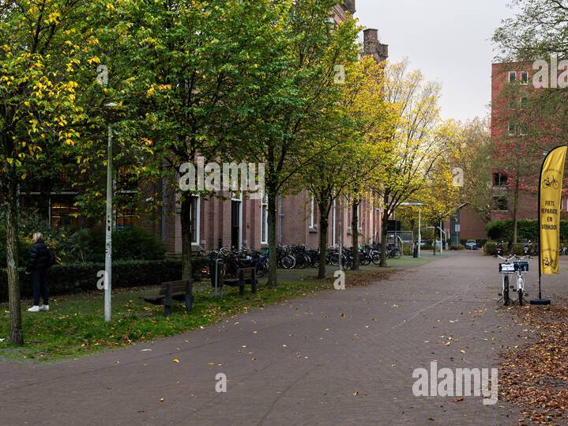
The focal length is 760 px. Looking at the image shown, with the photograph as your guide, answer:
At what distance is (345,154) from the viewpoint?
2579cm

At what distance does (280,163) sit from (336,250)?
59.2ft

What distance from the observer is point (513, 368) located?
10710 millimetres

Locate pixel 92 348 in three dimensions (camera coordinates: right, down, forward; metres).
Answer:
(-3.06, 2.18, 11.95)

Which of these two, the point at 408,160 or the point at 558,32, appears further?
the point at 408,160

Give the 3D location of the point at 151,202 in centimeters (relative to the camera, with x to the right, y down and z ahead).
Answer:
(-347, -27, 1961)

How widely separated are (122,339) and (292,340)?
2929mm

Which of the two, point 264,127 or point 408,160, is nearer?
point 264,127

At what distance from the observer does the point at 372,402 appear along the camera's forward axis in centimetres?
841

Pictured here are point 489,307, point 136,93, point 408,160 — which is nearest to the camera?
point 136,93

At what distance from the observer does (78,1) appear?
1267cm

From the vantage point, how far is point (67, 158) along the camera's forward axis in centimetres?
2325

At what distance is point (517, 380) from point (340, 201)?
1421 inches

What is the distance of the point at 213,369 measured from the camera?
10.4 meters

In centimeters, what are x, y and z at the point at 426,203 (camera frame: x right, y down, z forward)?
(907, -60, 4941)

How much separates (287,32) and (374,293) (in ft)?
27.6

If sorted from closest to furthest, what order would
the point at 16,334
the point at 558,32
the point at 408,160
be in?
the point at 16,334 < the point at 558,32 < the point at 408,160

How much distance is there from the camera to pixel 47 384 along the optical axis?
9138mm

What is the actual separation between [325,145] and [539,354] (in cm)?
1315

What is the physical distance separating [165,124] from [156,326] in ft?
15.3

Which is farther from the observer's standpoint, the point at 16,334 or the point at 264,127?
the point at 264,127

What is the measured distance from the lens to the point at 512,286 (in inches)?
1019

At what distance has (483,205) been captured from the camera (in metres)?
66.9
